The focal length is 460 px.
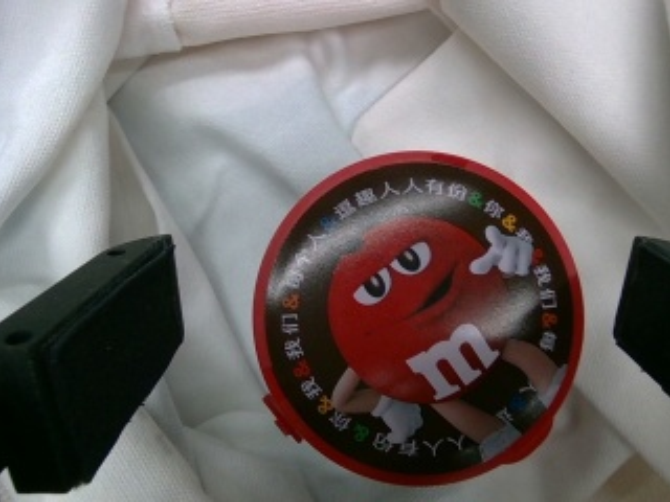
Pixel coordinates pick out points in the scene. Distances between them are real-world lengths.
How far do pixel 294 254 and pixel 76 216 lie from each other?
80mm

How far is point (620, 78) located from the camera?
0.405 feet

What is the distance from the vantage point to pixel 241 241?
17.2 cm

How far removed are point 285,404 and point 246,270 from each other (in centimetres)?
9.1

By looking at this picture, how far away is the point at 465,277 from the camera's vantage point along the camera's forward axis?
8.4 centimetres

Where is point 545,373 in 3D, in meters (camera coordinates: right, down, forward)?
(0.040, 0.023, 0.083)

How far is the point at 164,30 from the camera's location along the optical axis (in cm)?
15.5

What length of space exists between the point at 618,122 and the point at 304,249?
0.337ft

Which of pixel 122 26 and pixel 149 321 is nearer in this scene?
pixel 149 321

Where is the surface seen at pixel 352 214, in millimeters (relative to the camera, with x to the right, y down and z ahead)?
(4, -7, 88)

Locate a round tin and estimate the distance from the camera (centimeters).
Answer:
(417,318), 8.4 centimeters

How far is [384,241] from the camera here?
0.086 metres

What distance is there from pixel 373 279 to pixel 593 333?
0.292 feet

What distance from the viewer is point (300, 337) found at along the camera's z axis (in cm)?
8.6

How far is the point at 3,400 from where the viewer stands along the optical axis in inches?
2.35

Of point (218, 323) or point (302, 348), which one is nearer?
point (302, 348)

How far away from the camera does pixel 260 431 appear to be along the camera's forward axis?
0.148 m

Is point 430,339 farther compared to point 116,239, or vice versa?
point 116,239
